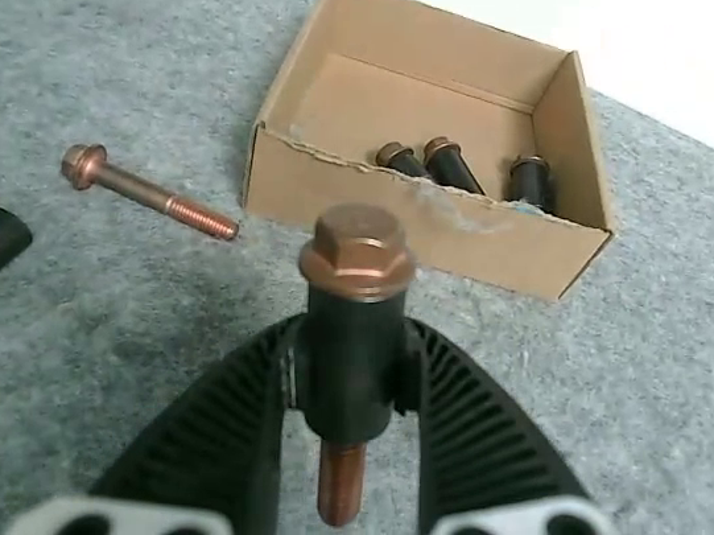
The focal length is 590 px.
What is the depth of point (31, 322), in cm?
20.2
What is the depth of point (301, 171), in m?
0.238
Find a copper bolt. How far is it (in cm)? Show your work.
Position in the image: (85, 165)
Endpoints: (64, 158), (208, 209)
Span in pixels = sqrt((208 - 64)**2 + (209 - 158)**2) = 153 px
Real span ~ 5.9 cm
Distance from the camera = focal length * real span / span in pixels = 590 * 5.9 / 153 = 22.8 cm
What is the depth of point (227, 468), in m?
0.083
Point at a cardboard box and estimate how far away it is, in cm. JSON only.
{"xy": [382, 69], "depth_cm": 37.1}
